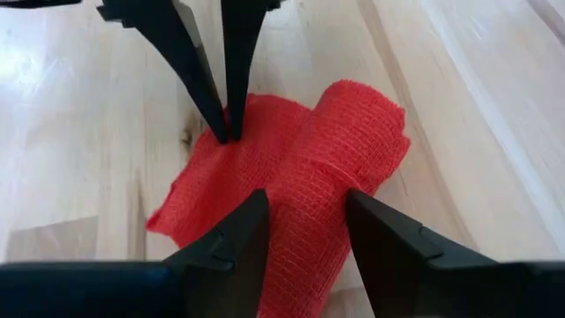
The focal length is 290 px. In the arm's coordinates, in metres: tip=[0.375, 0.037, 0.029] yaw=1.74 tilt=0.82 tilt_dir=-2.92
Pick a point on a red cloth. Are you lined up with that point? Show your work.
Red cloth: at (309, 154)
Where the gripper would land if it went straight down: (309, 207)
Offset right in the image ≈ 0.001 m
Offset up in the image ≈ 0.024 m
Image right, in the arm's axes = (cos(yaw), sin(yaw)) = (cos(1.74), sin(1.74)) = (-0.168, 0.986)
Image up, in the arm's axes = (-sin(yaw), cos(yaw)) = (-0.986, -0.168)
Move = offset right · image right + offset up · image up = 0.001 · (-0.168, 0.986) + 0.024 · (-0.986, -0.168) = (-0.024, -0.003) m
Goal = tip + move = (0.375, 0.037) + (-0.024, -0.003) = (0.351, 0.034) m
Distance to move = √((-0.024)² + (-0.003)²) = 0.024 m
Lined up (within 0.02 m)? 0.024 ≥ 0.02, so no
